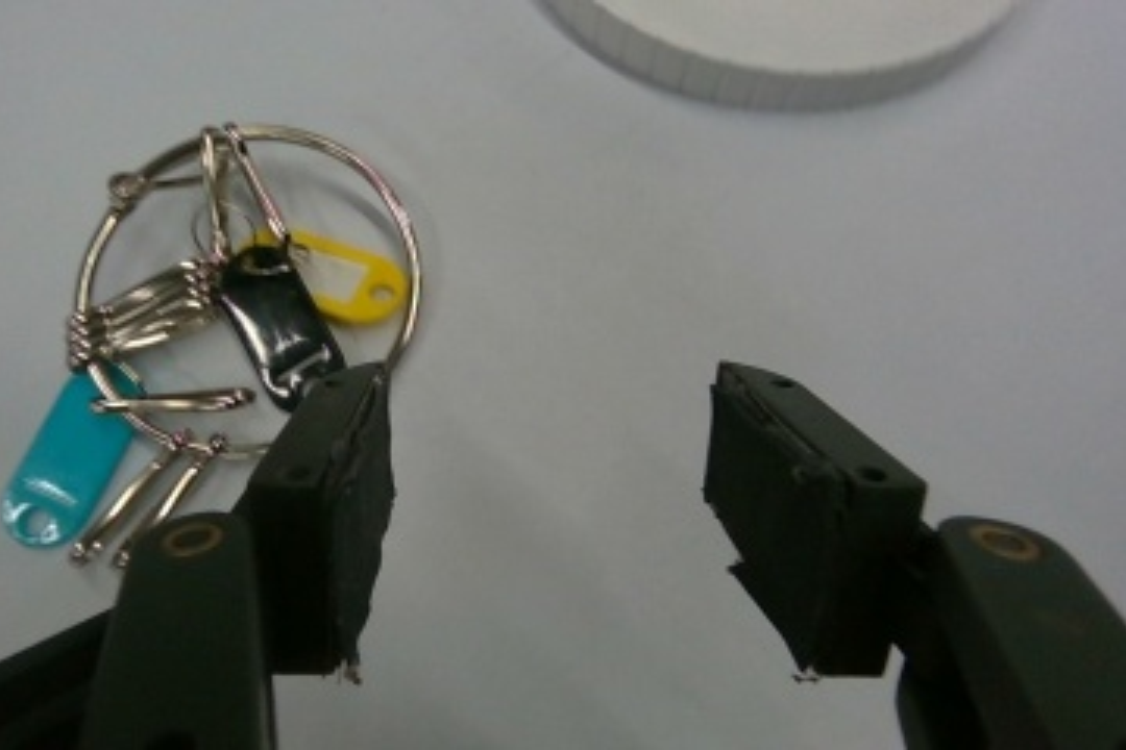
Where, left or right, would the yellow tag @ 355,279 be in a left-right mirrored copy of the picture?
right

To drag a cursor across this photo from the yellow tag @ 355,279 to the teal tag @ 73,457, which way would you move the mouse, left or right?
left

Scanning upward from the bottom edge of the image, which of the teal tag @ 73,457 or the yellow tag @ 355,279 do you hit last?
the yellow tag

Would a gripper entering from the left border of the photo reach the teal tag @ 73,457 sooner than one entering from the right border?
yes

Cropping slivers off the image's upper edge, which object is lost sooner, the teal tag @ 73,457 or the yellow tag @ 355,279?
the yellow tag

